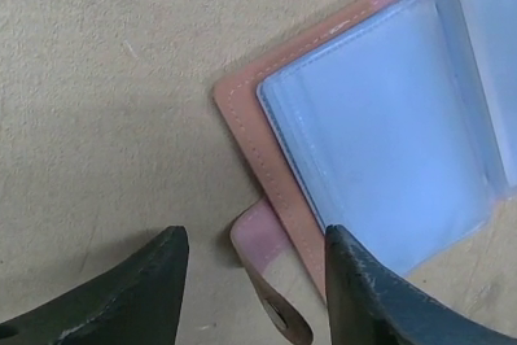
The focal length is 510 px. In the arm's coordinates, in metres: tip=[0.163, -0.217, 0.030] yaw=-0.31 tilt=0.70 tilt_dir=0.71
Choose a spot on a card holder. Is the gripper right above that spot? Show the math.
Card holder: pixel (436, 108)
Going straight down, the gripper lands at: (233, 215)
Gap right in the image ≈ 0.073 m
Gap up in the image ≈ 0.032 m
Image right, in the arm's axes = (cos(yaw), sin(yaw)) = (cos(-0.31), sin(-0.31)) = (0.952, -0.305)
Image up, in the arm's axes = (-sin(yaw), cos(yaw)) = (0.305, 0.952)
Move = gap right × image right + gap up × image up = 0.073 × (0.952, -0.305) + 0.032 × (0.305, 0.952) = (0.079, 0.008) m
Goal = tip + move = (0.163, -0.217) + (0.079, 0.008) = (0.242, -0.209) m
Distance to move = √(0.079² + 0.008²) = 0.079 m
Lined up (within 0.02 m)? 0.079 ≥ 0.02, so no
